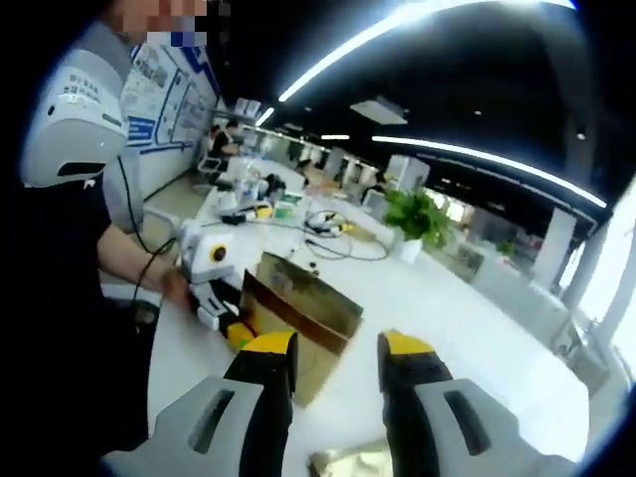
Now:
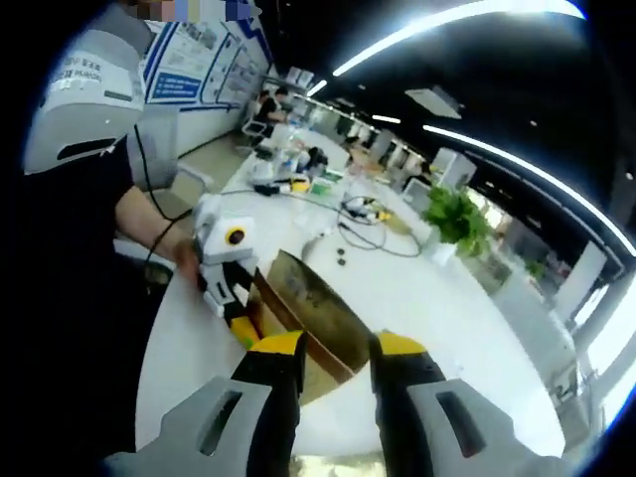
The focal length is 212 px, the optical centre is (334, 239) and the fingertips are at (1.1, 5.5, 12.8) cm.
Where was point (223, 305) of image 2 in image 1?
[217, 316]
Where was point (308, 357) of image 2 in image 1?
[302, 347]
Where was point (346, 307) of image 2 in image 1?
[330, 289]
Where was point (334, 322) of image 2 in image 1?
[321, 302]
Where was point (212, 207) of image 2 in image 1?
[195, 229]
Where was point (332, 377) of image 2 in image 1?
[331, 352]
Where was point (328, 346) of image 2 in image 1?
[321, 324]
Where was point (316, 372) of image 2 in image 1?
[314, 353]
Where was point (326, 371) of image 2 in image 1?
[324, 347]
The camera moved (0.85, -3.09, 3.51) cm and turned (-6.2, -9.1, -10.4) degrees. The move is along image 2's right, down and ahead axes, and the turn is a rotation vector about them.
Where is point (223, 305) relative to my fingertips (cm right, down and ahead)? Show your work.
Same point in image 1: (217, 316)
Lens distortion: large, but it mostly cancels out here
With the camera's turn undone = (217, 316) rotated by (6.2, 9.1, 10.4) degrees = (251, 269)
Parallax in y = 269 − 305 = -36 px
Pixels from centre = 269 − 239 = 30 px
Depth = (focal length × move down − pixels from centre × move ahead) / parallax = (212 × (-3.09) − 30 × 3.51) / (-36) = (-655.08 − 105.3) / (-36) = -760.38 / (-36) = 21.1 cm
Right of the camera ≈ -12.9 cm
Down from the camera ≈ 7.7 cm
From the fingertips = (right, down, depth) − fingertips = (-12.9, 7.7, 21.1) − (1.1, 5.5, 12.8) = (-14.0, 2.2, 8.3) cm
Between the fingers? no
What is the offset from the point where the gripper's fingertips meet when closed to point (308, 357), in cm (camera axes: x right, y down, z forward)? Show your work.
Same point in image 1: (302, 347)
Lens distortion: too large to triangulate
Depth ≈ 15.4 cm
Right of the camera ≈ -2.1 cm
Down from the camera ≈ 9.8 cm
From the fingertips = (right, down, depth) − fingertips = (-2.1, 9.8, 15.4) − (1.1, 5.5, 12.8) = (-3.2, 4.3, 2.6) cm
Between the fingers? no
